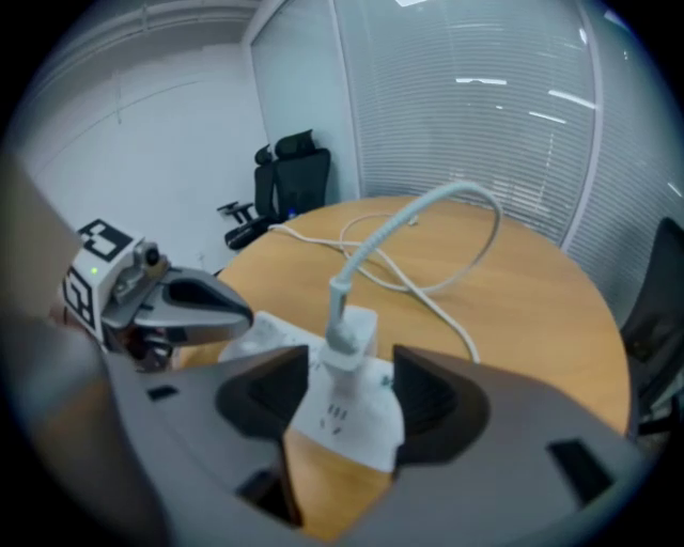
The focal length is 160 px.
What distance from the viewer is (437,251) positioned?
314 millimetres

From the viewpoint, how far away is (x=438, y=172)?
58.6 cm

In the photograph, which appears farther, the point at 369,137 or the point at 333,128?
the point at 333,128

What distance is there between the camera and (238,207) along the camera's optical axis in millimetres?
1065

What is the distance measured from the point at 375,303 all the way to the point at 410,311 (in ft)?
0.165

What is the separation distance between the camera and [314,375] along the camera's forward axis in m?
0.134

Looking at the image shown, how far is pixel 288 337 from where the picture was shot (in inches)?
6.77

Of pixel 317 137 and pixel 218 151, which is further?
pixel 218 151

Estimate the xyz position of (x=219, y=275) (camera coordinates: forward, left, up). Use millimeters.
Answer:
(340, 308, -12)

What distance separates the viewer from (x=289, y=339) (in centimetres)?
17.0

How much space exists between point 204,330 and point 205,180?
74.09 inches

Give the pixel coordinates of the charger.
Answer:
(347, 331)

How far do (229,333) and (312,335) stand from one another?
0.086 meters

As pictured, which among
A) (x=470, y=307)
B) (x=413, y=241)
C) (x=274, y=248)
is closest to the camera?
(x=470, y=307)

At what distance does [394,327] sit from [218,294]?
0.666 ft

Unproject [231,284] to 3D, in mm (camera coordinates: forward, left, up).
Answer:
(300, 240, -31)

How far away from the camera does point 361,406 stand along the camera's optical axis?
4.30 inches

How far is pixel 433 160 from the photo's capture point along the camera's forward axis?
571 millimetres
